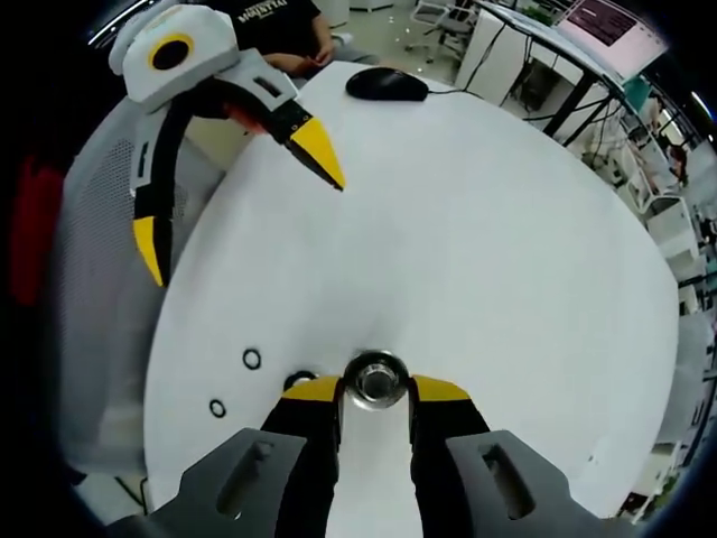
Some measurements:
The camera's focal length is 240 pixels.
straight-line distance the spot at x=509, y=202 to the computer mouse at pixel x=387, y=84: 20.5 centimeters.
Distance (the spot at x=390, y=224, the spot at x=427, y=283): 5.9 centimeters.
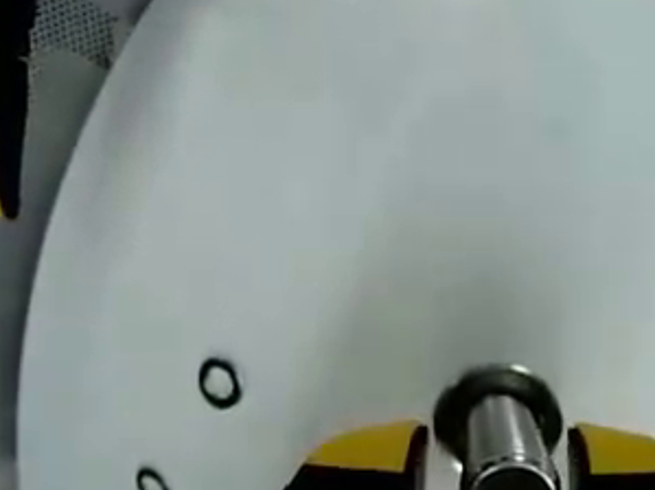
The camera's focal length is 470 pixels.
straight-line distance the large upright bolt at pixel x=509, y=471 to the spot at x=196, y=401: 12.5 centimeters.
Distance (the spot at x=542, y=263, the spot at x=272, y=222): 8.9 centimeters.
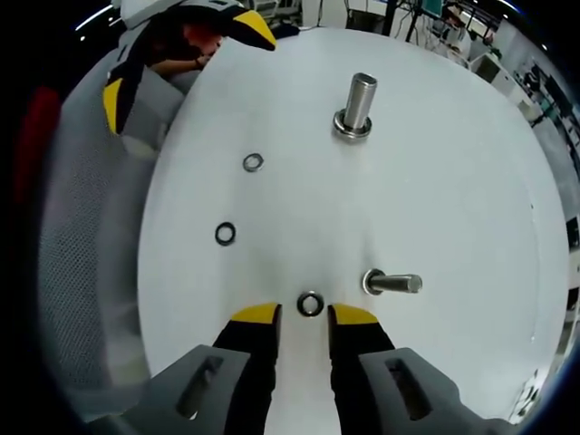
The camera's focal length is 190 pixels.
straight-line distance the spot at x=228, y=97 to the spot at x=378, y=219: 21.8 centimeters.
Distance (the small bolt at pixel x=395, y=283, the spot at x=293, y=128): 15.6 centimeters.
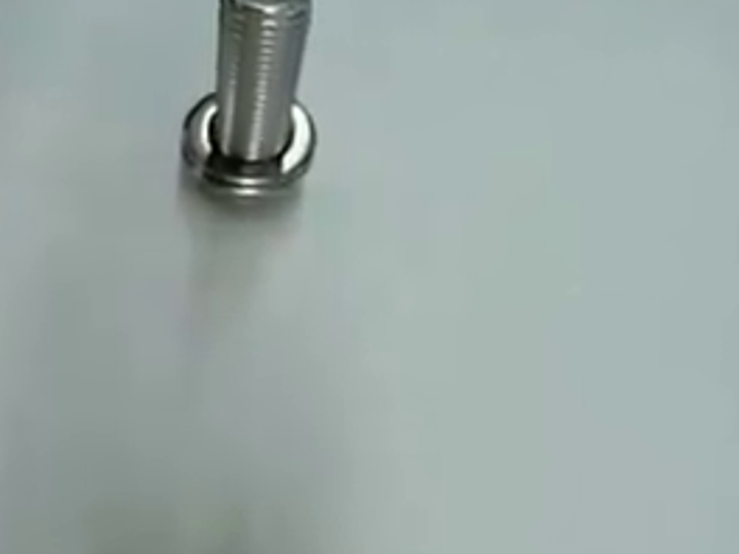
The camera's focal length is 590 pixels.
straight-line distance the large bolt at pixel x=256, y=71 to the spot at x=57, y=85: 8.9 centimeters.
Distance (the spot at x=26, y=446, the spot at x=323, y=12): 18.2 centimeters.
